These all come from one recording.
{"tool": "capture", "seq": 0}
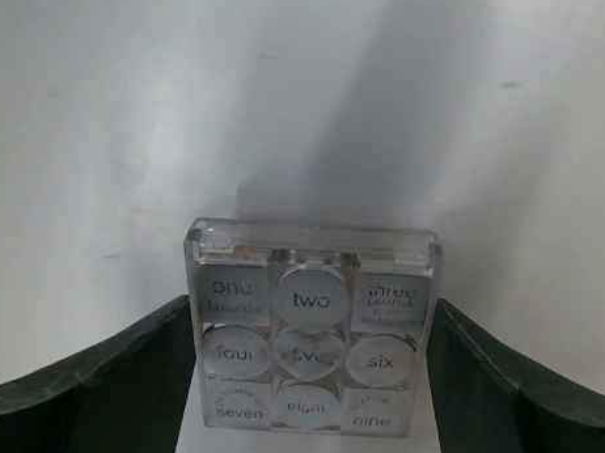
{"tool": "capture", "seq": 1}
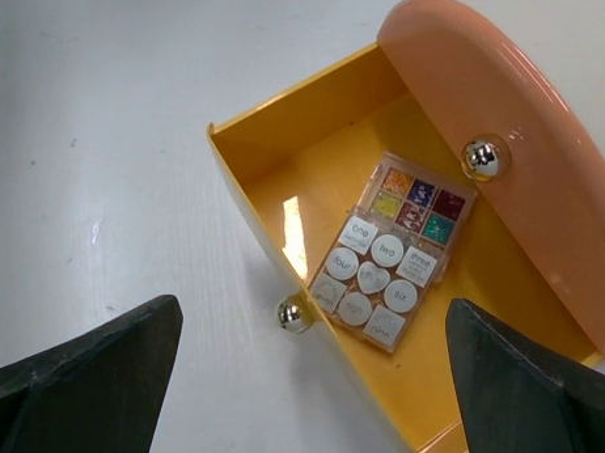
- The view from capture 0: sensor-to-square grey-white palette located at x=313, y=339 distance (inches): 5
